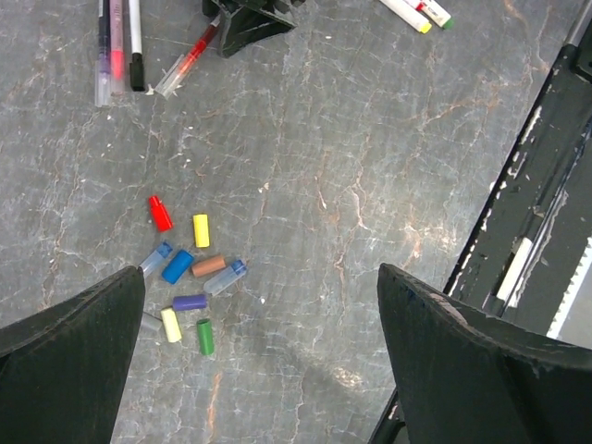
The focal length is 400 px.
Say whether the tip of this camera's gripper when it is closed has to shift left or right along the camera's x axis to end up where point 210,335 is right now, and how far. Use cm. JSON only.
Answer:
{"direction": "left", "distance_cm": 6.7}

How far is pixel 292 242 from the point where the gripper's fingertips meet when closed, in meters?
0.243

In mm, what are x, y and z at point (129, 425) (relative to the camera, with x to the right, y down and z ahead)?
(-156, 190, 360)

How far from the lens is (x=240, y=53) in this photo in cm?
38.6

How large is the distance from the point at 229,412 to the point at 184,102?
0.300 meters

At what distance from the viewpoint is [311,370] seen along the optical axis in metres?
0.392

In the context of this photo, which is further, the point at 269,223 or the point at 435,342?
the point at 269,223

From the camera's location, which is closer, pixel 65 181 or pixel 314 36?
pixel 65 181

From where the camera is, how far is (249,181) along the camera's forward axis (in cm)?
38.5

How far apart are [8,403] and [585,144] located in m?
0.535

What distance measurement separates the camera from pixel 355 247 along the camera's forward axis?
0.403m

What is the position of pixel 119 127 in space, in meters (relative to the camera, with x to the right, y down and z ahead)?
(-0.166, -0.089, 0.364)

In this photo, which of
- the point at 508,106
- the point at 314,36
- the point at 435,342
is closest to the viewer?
the point at 435,342

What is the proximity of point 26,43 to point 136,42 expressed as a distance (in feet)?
0.338

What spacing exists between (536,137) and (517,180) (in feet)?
0.170

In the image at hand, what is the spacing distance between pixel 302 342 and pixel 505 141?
0.296 metres

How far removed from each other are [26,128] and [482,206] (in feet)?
1.487

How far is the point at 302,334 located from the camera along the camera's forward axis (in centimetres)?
39.1

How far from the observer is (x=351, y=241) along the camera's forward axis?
40.2 cm

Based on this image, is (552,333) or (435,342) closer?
(435,342)

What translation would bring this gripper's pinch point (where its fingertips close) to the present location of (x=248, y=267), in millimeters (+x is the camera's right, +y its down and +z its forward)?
(-33, 25, 235)

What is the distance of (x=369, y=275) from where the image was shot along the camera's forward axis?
0.405m

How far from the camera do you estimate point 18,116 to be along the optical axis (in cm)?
34.8

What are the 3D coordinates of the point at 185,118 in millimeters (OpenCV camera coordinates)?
(-106, -99, 375)

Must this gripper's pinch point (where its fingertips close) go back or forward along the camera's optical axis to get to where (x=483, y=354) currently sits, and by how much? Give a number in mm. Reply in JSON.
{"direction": "back", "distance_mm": 69}

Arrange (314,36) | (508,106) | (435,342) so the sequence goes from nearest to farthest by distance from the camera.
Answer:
1. (435,342)
2. (314,36)
3. (508,106)

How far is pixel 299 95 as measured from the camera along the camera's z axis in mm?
396
